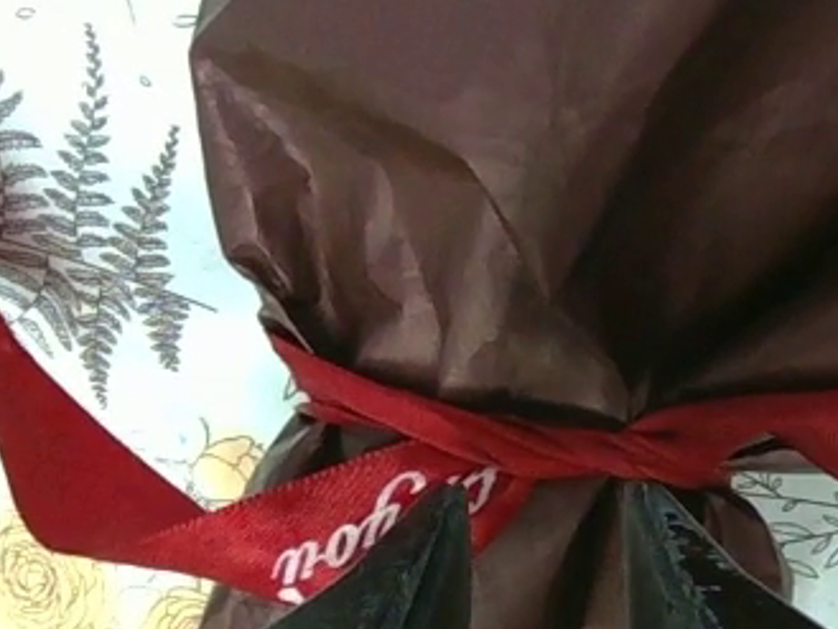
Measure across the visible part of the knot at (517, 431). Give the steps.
Real size: about 6.5 cm
Edge pixels: (299, 387), (724, 474)
Size in pixels = sqrt((724 - 299)^2 + (474 - 387)^2) = 434 px
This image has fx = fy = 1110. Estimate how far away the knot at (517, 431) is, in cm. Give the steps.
Distance = focal length * real size / size in pixels = 1110 * 6.5 / 434 = 16.6 cm
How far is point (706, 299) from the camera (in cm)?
15.3
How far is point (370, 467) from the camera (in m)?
0.163
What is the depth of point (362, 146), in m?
0.149
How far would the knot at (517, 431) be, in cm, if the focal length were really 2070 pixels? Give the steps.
Distance = focal length * real size / size in pixels = 2070 * 6.5 / 434 = 31.0 cm
